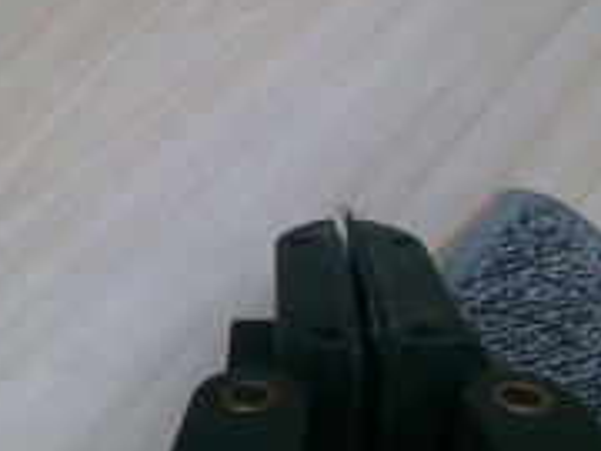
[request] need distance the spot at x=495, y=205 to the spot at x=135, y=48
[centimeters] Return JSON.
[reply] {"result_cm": 9.5}
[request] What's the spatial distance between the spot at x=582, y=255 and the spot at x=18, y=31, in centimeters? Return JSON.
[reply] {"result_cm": 14.6}
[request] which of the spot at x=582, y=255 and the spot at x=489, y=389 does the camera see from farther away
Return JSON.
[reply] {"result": "spot at x=582, y=255"}
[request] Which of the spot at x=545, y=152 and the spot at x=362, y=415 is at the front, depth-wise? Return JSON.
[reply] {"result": "spot at x=362, y=415"}
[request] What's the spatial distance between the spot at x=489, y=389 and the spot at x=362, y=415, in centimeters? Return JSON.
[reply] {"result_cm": 1.8}
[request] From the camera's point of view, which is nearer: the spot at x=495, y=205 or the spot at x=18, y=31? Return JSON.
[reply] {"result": "spot at x=495, y=205"}
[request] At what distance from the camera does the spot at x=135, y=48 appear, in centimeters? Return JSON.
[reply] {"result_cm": 18.0}
